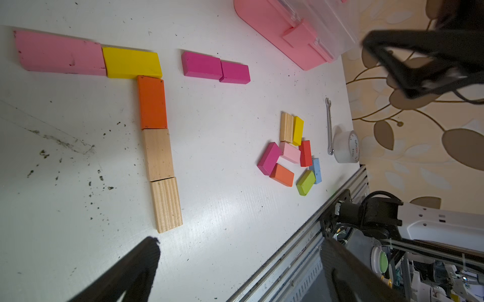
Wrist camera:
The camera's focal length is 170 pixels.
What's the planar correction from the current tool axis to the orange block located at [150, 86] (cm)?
left 11.2, then up 6.0
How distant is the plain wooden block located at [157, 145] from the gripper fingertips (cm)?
16.4
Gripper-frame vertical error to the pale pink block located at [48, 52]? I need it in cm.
up 9.3
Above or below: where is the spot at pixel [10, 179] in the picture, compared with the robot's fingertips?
above
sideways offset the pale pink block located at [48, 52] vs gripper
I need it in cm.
left 18.0
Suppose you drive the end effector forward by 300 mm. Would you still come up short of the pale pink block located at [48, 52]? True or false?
false
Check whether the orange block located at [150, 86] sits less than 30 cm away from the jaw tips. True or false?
true
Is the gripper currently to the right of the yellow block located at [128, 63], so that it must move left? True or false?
true
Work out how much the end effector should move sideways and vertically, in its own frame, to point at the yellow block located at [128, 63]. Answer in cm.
left 13.1, then up 8.4
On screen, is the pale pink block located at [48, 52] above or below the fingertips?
above
